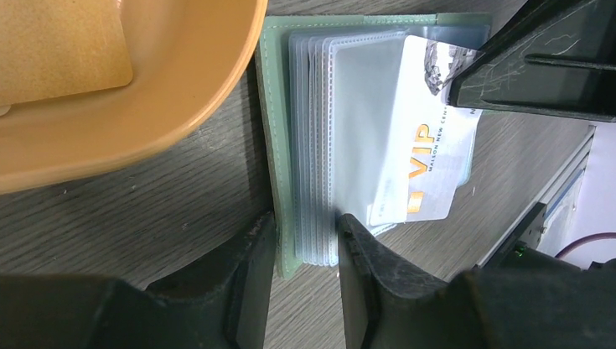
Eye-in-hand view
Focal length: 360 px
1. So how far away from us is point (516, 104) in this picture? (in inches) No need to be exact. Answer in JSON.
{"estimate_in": 7}
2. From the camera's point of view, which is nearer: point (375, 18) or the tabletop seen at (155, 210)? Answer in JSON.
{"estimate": "tabletop seen at (155, 210)"}
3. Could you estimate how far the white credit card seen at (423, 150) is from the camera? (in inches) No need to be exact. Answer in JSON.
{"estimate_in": 7}
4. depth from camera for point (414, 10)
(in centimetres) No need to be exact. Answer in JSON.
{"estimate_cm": 18}
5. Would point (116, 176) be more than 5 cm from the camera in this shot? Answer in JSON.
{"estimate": true}
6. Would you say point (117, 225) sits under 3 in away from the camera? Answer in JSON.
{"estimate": false}
